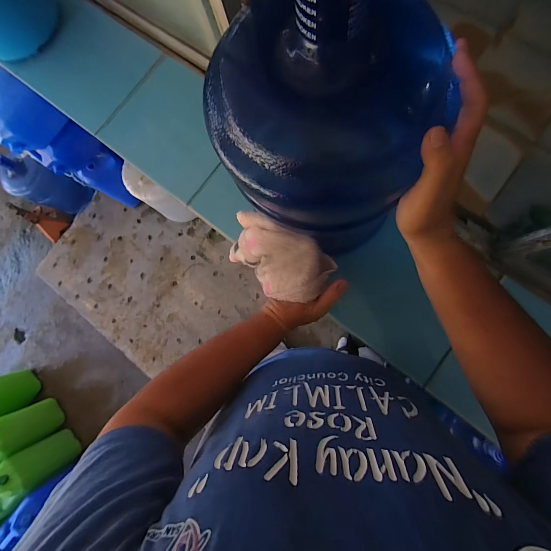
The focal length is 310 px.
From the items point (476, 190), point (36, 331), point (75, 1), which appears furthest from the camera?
point (36, 331)

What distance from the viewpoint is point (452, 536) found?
0.200 meters

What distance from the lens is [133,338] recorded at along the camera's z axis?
162.9 centimetres

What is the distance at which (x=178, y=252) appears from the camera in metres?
1.662

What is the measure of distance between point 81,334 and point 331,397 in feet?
6.224

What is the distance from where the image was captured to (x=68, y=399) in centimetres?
181.5

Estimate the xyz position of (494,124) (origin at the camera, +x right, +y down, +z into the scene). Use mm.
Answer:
(482, -336, 662)

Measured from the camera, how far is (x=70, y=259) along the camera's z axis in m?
1.733

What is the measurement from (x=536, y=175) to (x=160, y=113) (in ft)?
2.878

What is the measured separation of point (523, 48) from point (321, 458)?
1013 mm

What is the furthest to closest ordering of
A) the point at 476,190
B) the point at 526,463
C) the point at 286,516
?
the point at 476,190 > the point at 526,463 > the point at 286,516

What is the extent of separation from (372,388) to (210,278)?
1.337m

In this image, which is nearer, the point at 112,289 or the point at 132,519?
the point at 132,519

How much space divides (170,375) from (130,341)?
136.1 cm

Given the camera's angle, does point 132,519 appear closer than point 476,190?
Yes

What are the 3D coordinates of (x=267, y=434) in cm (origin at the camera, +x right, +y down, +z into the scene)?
(-0.7, 14.2, 29.0)

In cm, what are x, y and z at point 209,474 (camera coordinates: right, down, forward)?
(-5.2, 15.5, 25.6)

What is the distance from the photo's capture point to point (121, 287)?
66.19 inches

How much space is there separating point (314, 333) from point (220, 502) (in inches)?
52.26

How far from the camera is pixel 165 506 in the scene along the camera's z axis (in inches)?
10.28

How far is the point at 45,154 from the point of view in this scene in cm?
119.6

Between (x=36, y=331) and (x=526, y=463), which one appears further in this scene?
(x=36, y=331)

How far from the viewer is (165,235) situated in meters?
1.682
